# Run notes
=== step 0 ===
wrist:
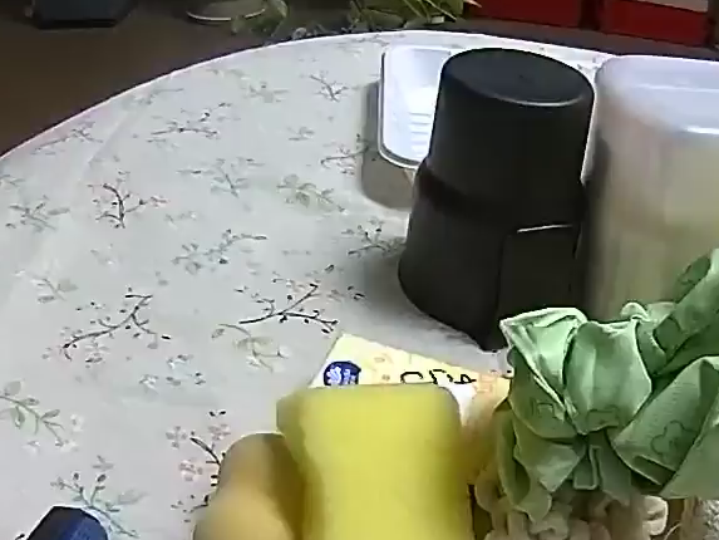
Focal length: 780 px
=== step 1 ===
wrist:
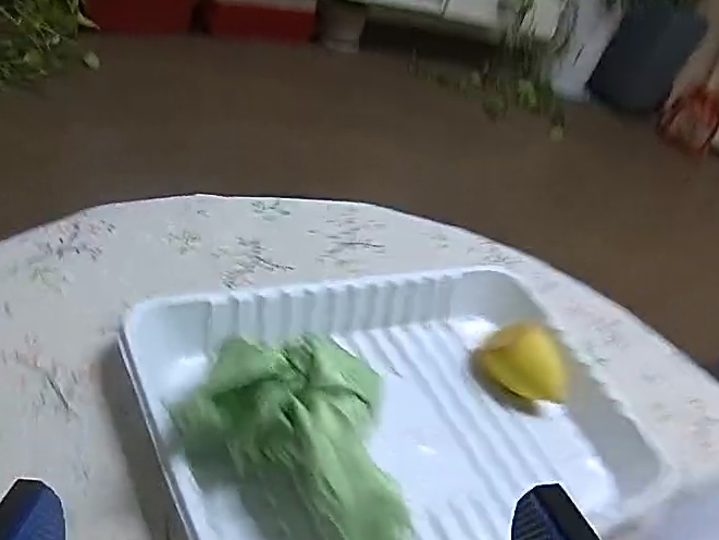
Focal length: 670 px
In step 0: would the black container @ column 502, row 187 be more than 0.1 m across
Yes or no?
no

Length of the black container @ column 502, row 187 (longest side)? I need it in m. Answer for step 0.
0.138

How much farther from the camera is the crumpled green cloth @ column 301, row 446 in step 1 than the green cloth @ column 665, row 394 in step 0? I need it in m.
0.065

